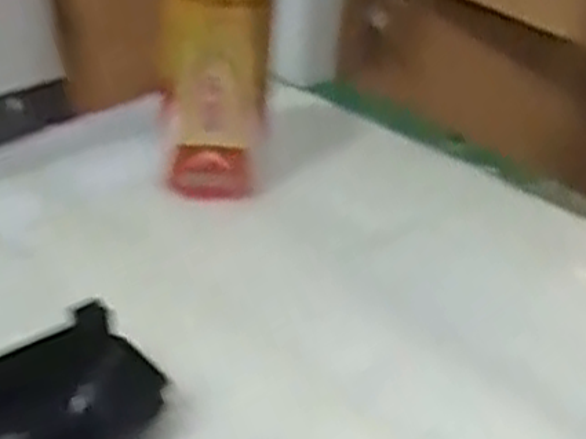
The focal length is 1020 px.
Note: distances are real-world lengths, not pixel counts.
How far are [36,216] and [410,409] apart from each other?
25.2 centimetres

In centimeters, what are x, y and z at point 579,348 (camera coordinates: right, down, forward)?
(14.4, 6.5, 52.3)

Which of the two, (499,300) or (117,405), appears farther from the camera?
(499,300)

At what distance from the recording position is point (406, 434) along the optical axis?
0.462 meters

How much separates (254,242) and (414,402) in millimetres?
159

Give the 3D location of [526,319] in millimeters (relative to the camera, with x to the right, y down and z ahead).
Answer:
(122, 53, 541)

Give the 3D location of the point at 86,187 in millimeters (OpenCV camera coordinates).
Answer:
(-130, -20, 634)

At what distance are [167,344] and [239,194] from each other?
0.155m

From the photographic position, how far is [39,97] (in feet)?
7.339

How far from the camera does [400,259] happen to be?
1.906ft

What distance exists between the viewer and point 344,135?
71.5 centimetres

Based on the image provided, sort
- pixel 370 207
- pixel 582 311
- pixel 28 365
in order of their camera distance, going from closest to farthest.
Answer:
pixel 28 365 → pixel 582 311 → pixel 370 207

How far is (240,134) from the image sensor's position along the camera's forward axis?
61.6 cm

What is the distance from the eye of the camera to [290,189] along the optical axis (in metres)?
0.656

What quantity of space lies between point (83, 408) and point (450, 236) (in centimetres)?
24.2

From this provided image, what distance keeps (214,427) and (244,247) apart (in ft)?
0.538

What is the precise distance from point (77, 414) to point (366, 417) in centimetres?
13.1

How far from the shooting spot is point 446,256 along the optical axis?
581 mm

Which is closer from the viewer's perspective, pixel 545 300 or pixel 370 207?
pixel 545 300

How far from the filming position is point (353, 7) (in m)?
2.549

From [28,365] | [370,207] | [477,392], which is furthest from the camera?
[370,207]

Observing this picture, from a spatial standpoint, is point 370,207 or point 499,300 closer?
point 499,300

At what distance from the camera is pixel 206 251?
592 millimetres
